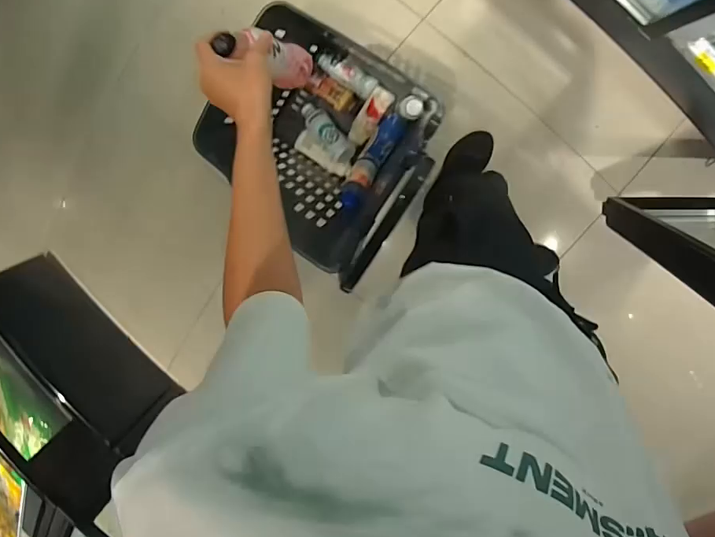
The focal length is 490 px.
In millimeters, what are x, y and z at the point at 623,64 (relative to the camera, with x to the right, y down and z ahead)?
(819, -647, 1254)

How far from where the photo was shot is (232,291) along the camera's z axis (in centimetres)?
47.1

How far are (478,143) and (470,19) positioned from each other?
414 mm

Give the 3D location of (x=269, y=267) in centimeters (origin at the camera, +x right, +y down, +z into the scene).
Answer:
(-8.8, -0.1, 47.8)

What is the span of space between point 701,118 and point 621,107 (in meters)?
0.27

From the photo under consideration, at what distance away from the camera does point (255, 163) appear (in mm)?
488

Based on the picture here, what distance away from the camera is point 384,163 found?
4.561ft

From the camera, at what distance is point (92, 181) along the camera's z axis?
1981mm

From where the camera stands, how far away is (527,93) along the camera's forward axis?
138.4cm

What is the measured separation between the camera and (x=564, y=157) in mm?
1432

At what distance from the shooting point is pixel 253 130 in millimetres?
494

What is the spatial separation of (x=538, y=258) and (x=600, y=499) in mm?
1282

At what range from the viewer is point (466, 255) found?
1.44 metres

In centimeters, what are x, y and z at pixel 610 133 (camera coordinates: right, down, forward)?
(79.6, -43.2, 134.6)

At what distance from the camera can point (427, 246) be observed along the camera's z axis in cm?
153.6
